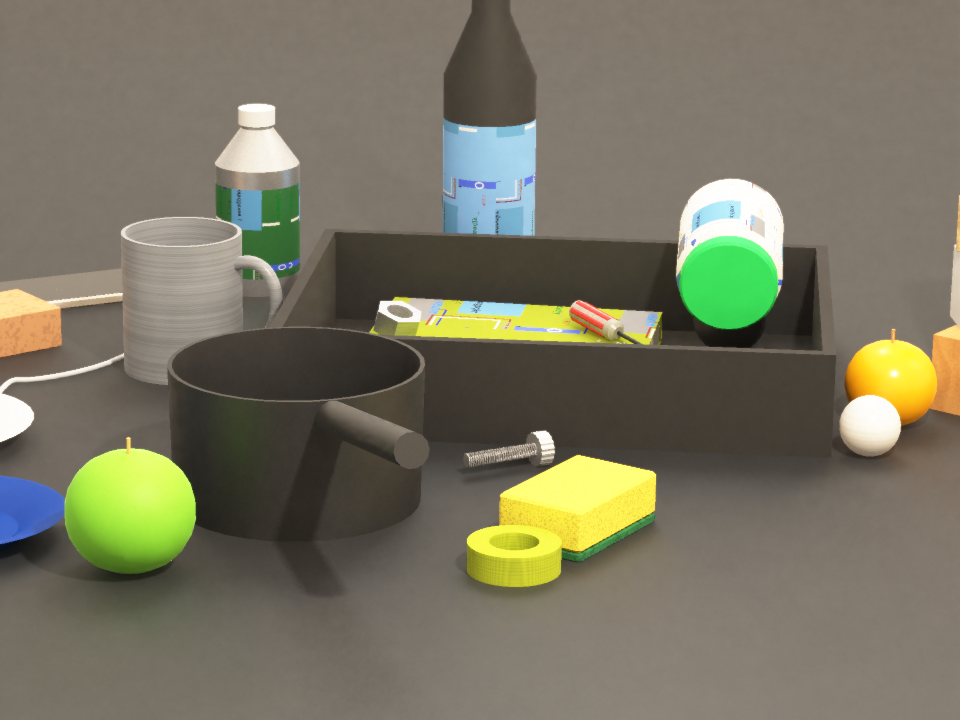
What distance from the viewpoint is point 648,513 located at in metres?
1.940

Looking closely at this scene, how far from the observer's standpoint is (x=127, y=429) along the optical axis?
2.122m

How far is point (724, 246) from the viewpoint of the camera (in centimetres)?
217.9

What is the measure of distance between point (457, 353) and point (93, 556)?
14.23 inches

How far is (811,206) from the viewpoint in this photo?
277.5 cm

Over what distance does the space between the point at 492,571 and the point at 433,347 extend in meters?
0.286

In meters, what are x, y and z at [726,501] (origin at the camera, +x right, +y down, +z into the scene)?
(0.165, 0.095, 1.989)

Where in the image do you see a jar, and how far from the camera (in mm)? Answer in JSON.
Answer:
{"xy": [730, 254], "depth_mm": 2182}

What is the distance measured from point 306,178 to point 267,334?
2.761 feet

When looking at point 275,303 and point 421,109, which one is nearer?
point 275,303

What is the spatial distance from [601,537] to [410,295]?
0.529 metres

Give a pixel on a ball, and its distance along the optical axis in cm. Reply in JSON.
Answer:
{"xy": [870, 425], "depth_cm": 205.7}

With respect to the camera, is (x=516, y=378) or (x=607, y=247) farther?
(x=607, y=247)

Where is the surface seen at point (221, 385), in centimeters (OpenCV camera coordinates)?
(-17.6, 1.7, 202.5)

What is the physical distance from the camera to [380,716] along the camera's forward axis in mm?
1645

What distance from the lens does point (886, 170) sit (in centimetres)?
291.8

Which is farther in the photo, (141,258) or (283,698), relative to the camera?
(141,258)

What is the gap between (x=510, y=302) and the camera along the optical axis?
237.1cm

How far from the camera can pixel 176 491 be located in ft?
5.992
